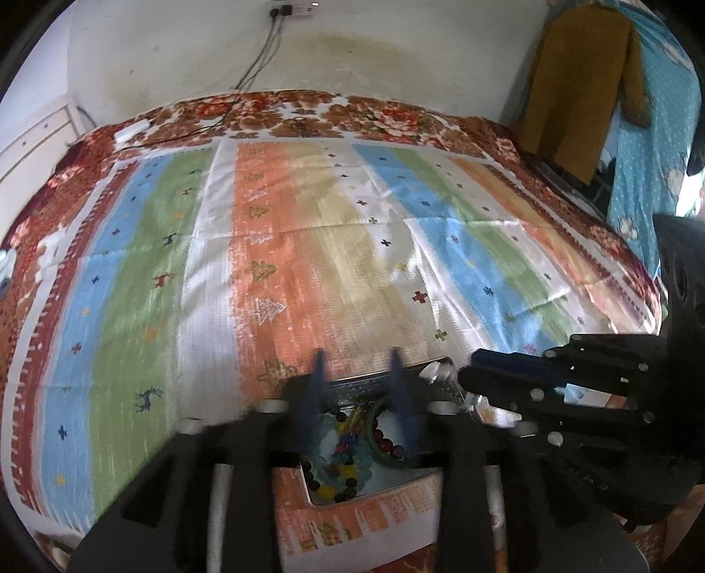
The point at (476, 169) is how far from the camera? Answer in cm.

80.7 cm from the camera.

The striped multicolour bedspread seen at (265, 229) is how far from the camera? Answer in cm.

39.4 cm from the camera.

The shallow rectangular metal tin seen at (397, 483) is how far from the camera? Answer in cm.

19.5 cm from the camera.

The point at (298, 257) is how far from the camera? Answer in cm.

36.7 cm from the camera.

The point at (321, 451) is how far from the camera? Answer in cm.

20.6 cm from the camera.

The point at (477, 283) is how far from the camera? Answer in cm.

40.3 cm from the camera.

